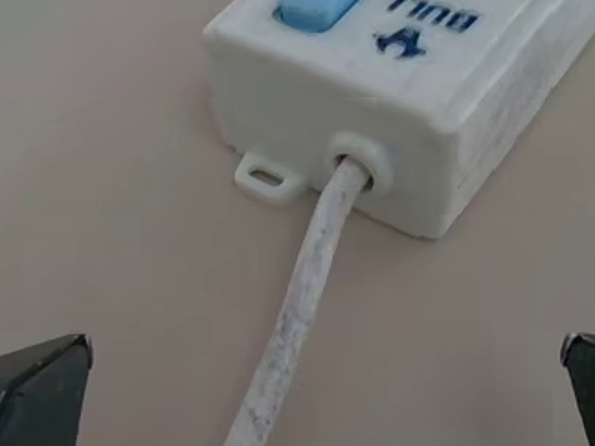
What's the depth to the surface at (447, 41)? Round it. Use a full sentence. The image puts the surface at (447, 41) at a depth of 13 centimetres.
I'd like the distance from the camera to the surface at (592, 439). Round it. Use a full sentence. The surface at (592, 439) lies at roughly 9 centimetres from the camera.
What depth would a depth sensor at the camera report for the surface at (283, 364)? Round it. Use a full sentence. As far as I can tell, the surface at (283, 364) is 12 centimetres from the camera.
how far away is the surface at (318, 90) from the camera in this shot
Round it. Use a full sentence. Measured from the camera, the surface at (318, 90) is 13 centimetres away.
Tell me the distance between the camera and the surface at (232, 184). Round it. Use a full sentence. Relative to the camera, the surface at (232, 184) sits at a depth of 16 centimetres.
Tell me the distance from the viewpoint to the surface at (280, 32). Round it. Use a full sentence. Measured from the camera, the surface at (280, 32) is 14 centimetres away.
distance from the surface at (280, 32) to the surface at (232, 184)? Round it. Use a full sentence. Measured in 3D, the distance from the surface at (280, 32) to the surface at (232, 184) is 3 centimetres.
